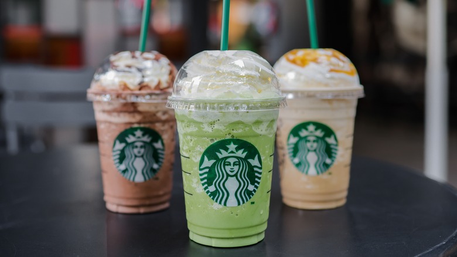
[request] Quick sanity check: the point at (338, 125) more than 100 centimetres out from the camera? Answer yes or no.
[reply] No
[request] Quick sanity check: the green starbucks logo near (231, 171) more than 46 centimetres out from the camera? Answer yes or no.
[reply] Yes
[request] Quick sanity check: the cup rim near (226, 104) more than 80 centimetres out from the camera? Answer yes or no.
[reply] No
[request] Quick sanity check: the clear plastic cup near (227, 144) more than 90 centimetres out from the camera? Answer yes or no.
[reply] No
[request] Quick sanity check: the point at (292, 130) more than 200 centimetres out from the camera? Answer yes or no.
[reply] No
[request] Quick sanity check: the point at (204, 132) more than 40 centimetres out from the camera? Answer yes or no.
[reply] Yes
